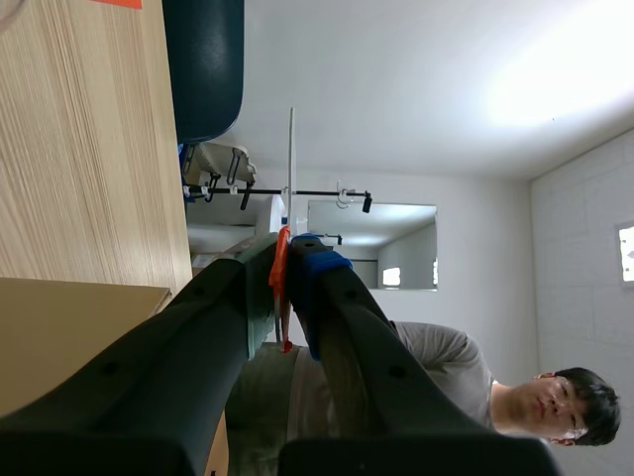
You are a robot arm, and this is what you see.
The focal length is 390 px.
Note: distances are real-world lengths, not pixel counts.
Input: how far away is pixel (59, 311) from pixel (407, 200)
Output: approximately 2.45 meters
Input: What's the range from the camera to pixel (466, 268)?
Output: approximately 2.48 meters
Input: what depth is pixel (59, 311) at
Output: approximately 0.19 meters
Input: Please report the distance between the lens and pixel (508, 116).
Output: approximately 1.76 meters
